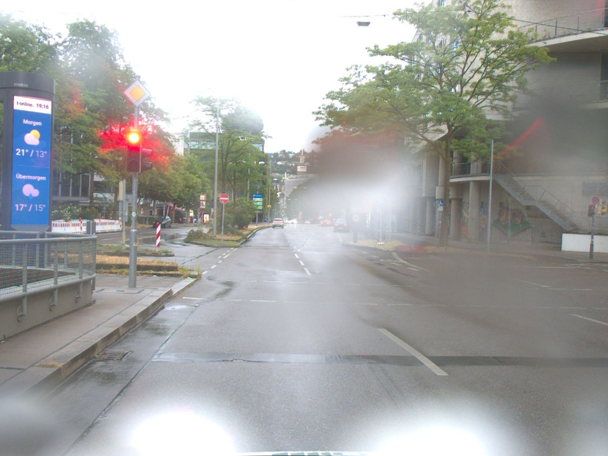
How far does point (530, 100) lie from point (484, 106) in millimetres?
8319

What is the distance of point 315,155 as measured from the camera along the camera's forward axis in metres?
41.9

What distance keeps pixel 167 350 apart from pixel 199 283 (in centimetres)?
791

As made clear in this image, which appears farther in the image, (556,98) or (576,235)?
(556,98)

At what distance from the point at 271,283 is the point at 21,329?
889 centimetres

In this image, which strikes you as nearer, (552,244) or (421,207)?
(552,244)

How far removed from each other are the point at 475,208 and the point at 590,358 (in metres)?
40.3

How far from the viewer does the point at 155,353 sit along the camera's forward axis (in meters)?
7.46

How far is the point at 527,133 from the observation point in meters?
50.3

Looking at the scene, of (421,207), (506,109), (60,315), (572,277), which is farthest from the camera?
(421,207)

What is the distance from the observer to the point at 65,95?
51419 millimetres

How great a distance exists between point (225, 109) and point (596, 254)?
2781cm

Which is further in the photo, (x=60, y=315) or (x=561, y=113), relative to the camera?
(x=561, y=113)

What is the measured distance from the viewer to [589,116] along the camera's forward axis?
41966mm

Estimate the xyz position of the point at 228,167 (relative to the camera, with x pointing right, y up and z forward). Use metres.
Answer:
(-6.94, 5.34, 56.23)

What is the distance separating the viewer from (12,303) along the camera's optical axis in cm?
703

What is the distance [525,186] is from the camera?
4345 centimetres

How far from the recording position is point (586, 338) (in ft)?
29.0

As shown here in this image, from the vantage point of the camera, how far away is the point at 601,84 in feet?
154

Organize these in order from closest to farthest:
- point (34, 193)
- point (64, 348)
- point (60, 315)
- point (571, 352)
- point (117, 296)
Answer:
point (64, 348) → point (571, 352) → point (60, 315) → point (117, 296) → point (34, 193)

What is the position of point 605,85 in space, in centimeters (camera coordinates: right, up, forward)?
(1850, 834, 3814)

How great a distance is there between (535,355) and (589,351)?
82 cm

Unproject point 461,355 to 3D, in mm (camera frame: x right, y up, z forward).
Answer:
(1962, -1504, 7689)
